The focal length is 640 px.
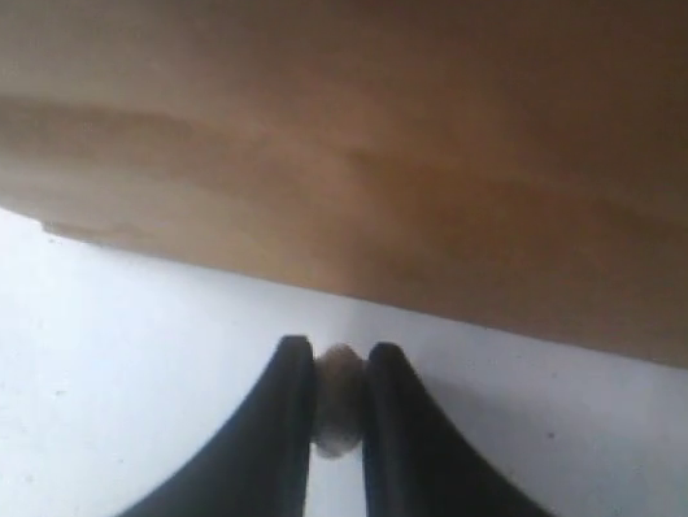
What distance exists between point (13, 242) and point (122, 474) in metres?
0.059

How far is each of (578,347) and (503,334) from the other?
0.014 meters

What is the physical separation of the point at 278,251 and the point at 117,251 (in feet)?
0.167

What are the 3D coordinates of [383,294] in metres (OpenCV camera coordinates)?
(0.008, 0.007, 0.124)

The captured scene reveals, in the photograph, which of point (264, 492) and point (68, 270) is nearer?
point (264, 492)

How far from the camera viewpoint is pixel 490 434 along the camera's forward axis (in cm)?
12.7

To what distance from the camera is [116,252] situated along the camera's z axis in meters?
0.145

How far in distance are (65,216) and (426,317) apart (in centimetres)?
7.4

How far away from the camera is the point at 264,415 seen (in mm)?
89

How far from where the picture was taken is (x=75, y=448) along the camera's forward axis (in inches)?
5.50

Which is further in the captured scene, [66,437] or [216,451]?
[66,437]

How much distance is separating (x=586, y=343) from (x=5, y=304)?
0.125 meters

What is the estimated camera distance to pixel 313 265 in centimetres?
11.7

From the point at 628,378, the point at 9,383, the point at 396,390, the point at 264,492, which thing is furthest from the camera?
the point at 9,383

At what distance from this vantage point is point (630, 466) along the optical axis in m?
0.122

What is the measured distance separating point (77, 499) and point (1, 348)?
38 millimetres

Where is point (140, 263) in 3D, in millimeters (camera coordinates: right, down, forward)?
(-46, 1, 144)

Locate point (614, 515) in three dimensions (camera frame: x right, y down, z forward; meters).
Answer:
(0.049, 0.047, 0.121)

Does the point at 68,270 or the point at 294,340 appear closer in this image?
the point at 294,340

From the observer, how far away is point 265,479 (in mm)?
74

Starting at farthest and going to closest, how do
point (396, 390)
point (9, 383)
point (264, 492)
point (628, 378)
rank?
point (9, 383) > point (628, 378) > point (396, 390) > point (264, 492)

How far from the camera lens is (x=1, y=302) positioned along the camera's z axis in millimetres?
148

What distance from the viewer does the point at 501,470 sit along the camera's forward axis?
125mm
